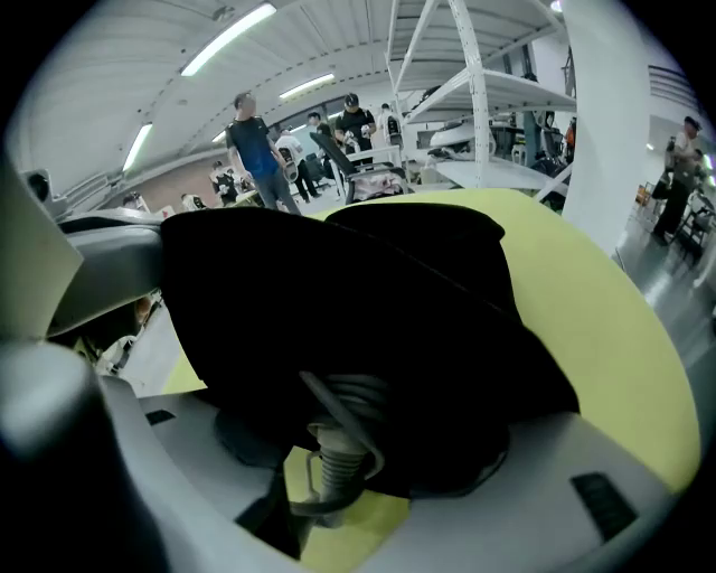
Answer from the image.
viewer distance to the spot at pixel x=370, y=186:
1098 millimeters
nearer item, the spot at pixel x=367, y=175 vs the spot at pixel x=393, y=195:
the spot at pixel x=367, y=175
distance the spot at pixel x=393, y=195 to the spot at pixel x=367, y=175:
317 millimeters
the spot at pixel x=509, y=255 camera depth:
168 millimeters
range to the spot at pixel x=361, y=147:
1937 millimeters
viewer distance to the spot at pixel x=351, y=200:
1061 millimeters
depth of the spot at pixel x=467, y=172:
668 millimeters
